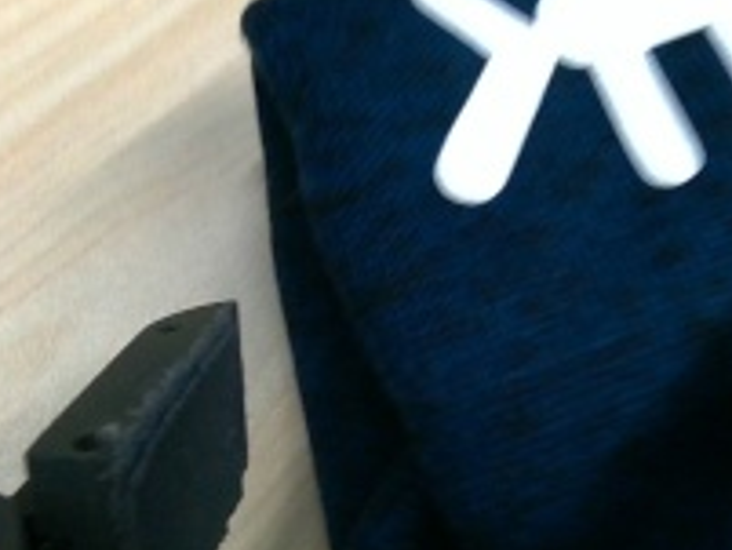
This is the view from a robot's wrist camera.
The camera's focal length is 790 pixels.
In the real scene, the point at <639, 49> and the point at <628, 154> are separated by 20 mm, point to point.
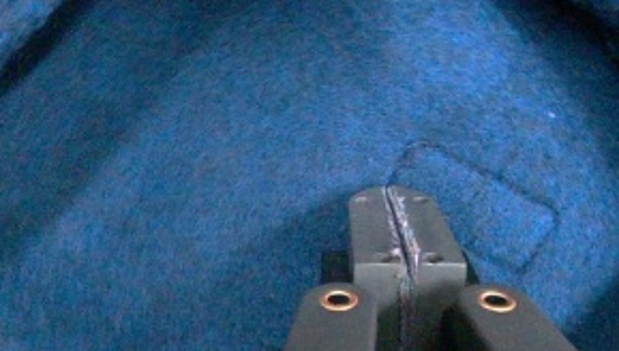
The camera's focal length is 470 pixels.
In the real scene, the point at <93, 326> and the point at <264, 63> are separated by 85 mm, point to point.
